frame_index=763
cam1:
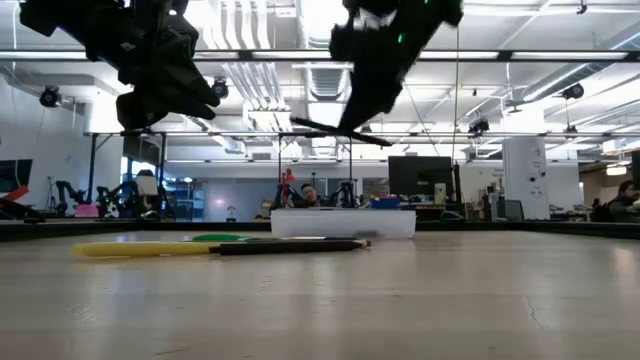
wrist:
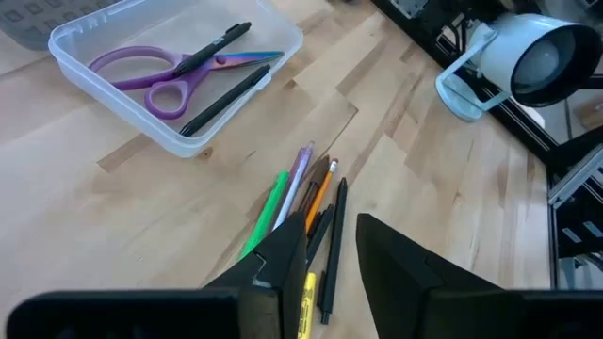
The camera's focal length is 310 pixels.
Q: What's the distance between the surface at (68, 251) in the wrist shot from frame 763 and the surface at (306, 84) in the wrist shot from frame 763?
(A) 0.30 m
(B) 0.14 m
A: (A)
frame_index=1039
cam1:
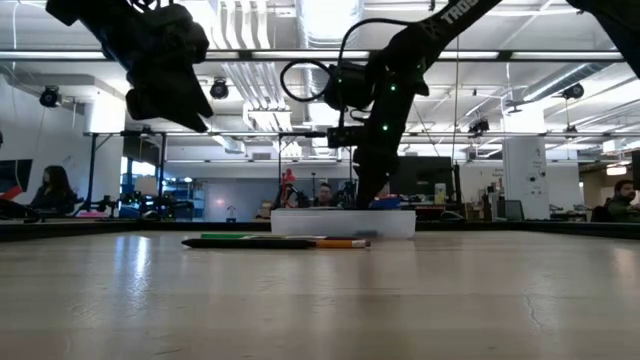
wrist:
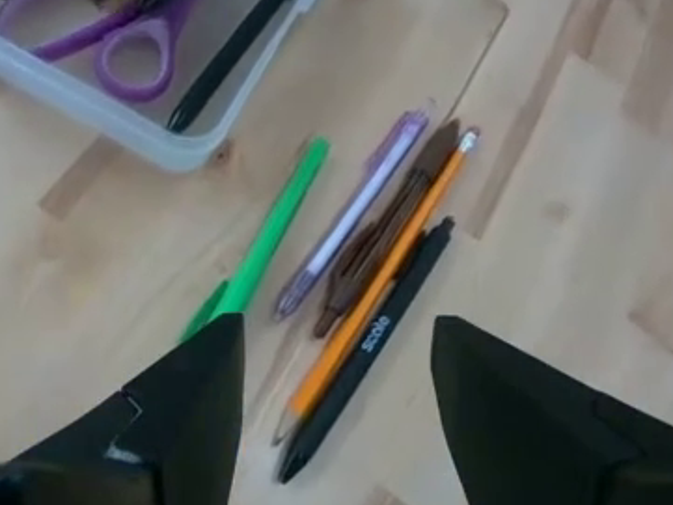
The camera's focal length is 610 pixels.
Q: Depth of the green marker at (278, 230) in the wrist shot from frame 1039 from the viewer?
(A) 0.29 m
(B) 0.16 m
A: (A)
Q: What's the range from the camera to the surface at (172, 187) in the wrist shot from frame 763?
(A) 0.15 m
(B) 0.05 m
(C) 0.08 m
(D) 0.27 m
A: (D)
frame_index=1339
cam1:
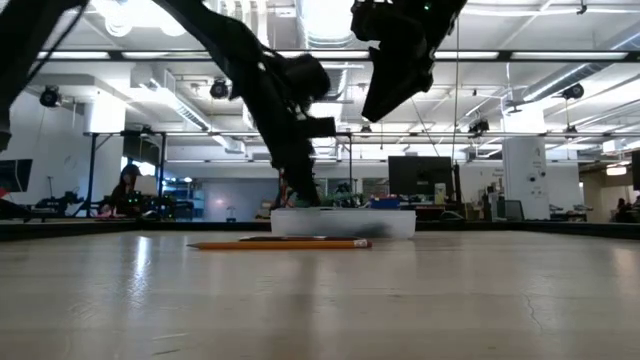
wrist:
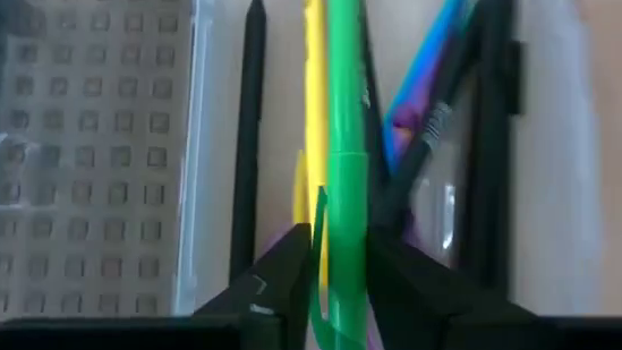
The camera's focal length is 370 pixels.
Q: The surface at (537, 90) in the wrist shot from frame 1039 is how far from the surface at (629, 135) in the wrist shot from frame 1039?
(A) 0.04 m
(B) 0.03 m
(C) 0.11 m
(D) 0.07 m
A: (D)
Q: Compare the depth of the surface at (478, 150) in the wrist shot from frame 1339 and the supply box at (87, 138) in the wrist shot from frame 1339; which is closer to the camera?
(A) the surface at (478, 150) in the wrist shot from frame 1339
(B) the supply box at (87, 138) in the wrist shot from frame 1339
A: (A)
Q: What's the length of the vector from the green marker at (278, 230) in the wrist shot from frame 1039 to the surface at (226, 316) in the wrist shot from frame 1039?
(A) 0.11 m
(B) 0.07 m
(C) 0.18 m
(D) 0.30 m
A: (C)
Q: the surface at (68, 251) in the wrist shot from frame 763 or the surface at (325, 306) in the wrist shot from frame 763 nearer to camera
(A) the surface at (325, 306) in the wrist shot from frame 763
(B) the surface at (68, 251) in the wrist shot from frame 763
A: (B)
